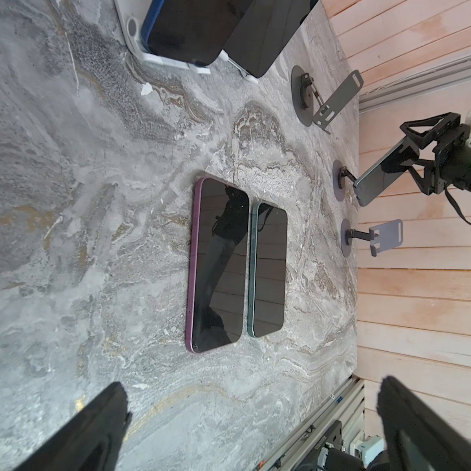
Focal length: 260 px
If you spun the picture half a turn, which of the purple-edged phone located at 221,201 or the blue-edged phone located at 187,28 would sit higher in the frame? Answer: the purple-edged phone
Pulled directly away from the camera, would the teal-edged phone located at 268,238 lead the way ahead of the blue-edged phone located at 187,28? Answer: yes
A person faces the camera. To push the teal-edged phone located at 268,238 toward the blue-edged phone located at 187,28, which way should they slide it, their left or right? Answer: right
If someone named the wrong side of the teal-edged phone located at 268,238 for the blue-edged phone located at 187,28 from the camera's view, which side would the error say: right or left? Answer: right
